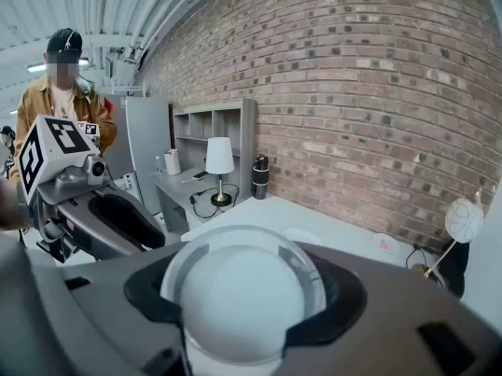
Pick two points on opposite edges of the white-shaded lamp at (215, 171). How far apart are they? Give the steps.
Real span: about 12.2 cm
Endpoints: (207, 171), (230, 171)
Span in pixels = 230 - 207 = 23 px
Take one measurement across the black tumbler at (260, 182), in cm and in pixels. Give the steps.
Real span: about 26.4 cm
Endpoints: (259, 199), (262, 155)
Span in pixels = sqrt((262 - 259)^2 + (199 - 155)^2) = 44 px
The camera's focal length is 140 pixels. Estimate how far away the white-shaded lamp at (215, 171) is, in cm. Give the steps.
Depth = focal length * real span / span in pixels = 140 * 12.2 / 23 = 74.3 cm
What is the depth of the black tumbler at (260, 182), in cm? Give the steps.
Depth = focal length * real span / span in pixels = 140 * 26.4 / 44 = 84.0 cm
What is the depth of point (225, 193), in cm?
89.7
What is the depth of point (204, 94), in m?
1.124
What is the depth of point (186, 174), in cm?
123.4
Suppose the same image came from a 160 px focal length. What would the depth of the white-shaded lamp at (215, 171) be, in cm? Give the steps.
Depth = focal length * real span / span in pixels = 160 * 12.2 / 23 = 84.9 cm
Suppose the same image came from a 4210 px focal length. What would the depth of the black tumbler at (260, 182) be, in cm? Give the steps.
Depth = focal length * real span / span in pixels = 4210 * 26.4 / 44 = 2526.0 cm
